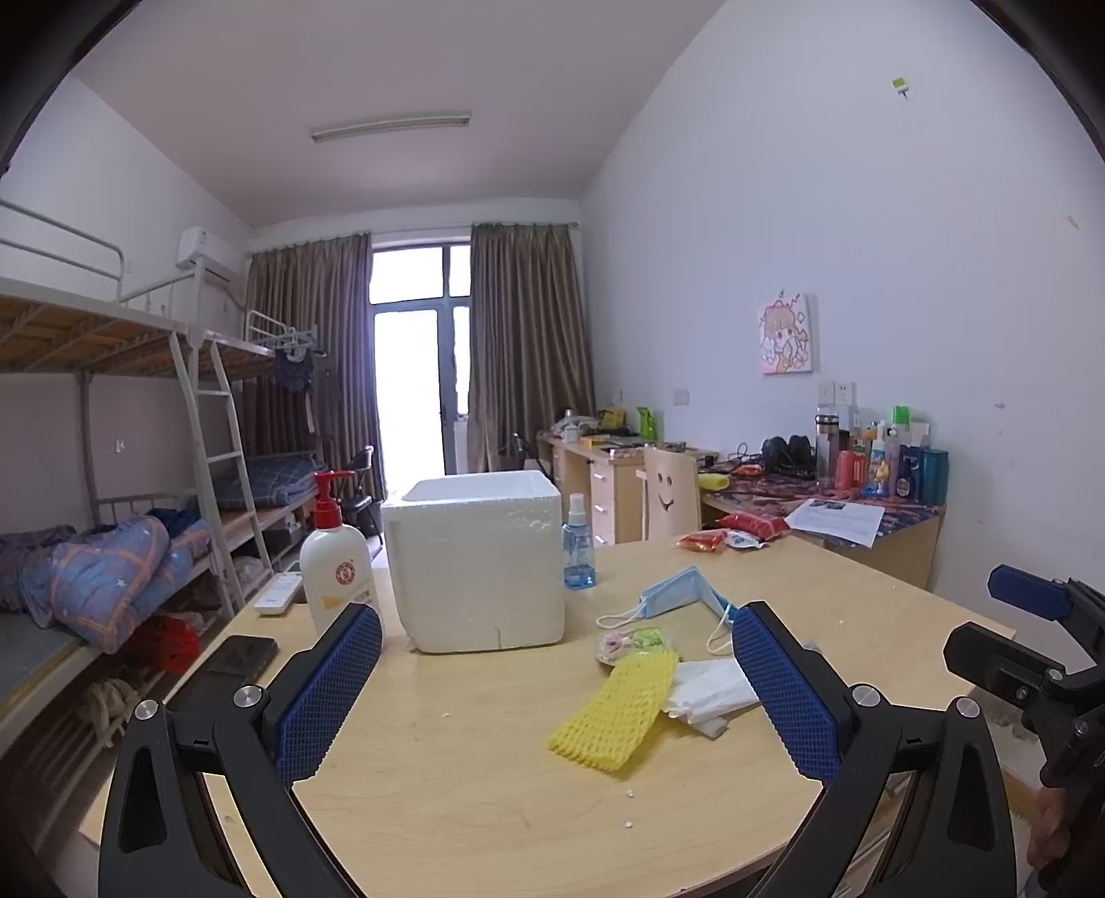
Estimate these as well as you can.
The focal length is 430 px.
Question: To be placed on the white foam box seen at <474, 543>, does the white tissue seen at <708, 690> have to go down or up in the frame?
Answer: up

Question: Is the white foam box seen at <474, 543> found to the left or right of the white tissue seen at <708, 690> in this wrist-cam image?
Answer: left

Question: Does the white foam box seen at <474, 543> have a width larger than 40 cm? Write 1 for yes and 0 for no.
Answer: 0

